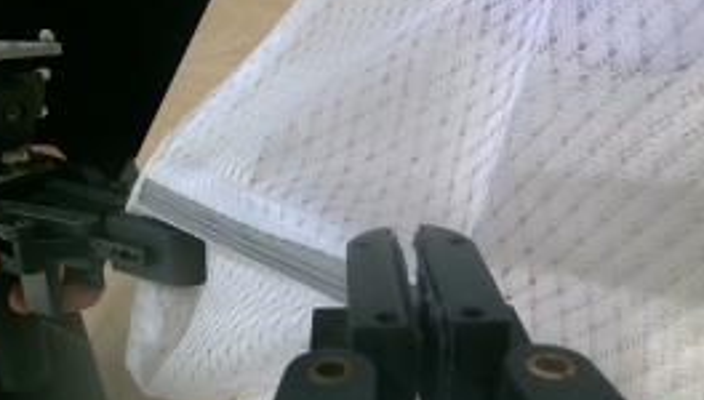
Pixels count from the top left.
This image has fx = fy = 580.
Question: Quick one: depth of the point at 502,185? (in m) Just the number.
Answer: 0.152

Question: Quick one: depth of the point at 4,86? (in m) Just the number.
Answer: 0.199

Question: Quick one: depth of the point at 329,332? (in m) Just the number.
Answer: 0.086

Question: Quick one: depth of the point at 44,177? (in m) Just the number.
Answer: 0.215

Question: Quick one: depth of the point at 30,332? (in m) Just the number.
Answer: 0.227

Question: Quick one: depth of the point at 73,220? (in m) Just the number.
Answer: 0.187

